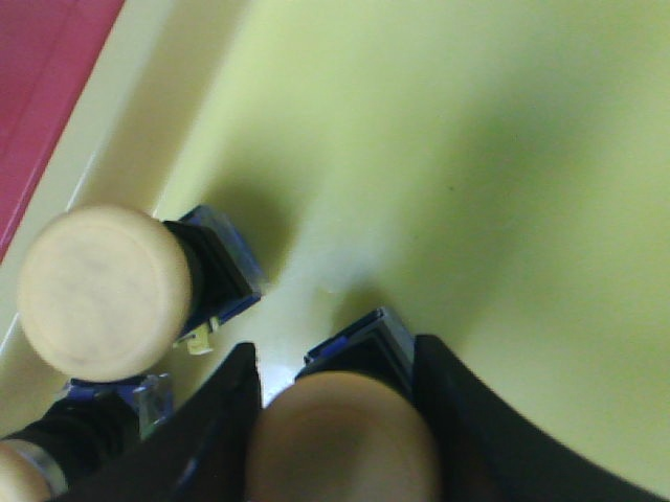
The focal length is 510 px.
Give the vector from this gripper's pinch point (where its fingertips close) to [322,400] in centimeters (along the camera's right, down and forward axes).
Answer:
(-0.5, 0.0, -1.3)

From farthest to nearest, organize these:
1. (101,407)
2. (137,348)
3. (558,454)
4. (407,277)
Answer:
(407,277) → (101,407) → (137,348) → (558,454)

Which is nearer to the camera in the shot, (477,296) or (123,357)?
(123,357)

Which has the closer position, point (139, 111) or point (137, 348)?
point (137, 348)

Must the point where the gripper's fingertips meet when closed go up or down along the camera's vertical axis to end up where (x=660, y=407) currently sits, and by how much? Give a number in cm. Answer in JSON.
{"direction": "down", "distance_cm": 2.2}

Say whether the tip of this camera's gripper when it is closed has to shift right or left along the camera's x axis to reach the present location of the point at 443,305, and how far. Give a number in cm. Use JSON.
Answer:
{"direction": "right", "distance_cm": 3.5}

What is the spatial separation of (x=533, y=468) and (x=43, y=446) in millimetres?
113

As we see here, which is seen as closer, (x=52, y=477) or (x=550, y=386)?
(x=52, y=477)

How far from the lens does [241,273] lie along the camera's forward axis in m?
0.160

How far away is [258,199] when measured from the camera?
0.183 meters

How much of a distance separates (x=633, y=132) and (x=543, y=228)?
42mm

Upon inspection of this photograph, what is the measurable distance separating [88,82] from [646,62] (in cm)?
17.8

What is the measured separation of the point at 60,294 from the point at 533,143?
5.73 inches

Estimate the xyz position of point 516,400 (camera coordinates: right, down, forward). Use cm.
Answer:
(6.1, 5.3, 17.1)

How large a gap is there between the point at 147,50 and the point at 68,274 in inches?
3.22

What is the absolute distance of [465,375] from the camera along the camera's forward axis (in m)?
0.093

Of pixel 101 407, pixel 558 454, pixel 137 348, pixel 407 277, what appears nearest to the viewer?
pixel 558 454

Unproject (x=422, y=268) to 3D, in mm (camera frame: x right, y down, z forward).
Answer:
(31, 10, 176)

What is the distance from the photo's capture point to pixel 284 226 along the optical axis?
0.182 meters

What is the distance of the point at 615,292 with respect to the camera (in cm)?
16.8

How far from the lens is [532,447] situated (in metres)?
0.072

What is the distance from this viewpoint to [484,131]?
17.4 cm

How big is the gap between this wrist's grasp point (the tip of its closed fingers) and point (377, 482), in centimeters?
2.4

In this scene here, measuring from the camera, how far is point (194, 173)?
0.185 meters

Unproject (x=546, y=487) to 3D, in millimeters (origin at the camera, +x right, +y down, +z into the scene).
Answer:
(25, 29, 61)

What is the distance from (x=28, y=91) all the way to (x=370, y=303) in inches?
5.21

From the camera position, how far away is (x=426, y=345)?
0.352 ft
